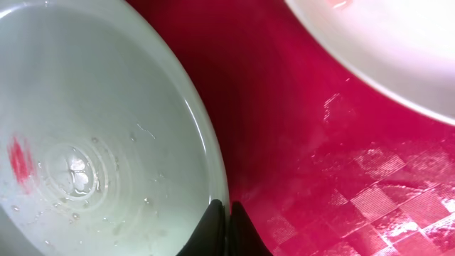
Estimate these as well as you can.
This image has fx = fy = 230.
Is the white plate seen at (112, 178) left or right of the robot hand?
Left.
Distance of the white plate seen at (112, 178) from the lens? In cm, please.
Approximately 11.8 centimetres.
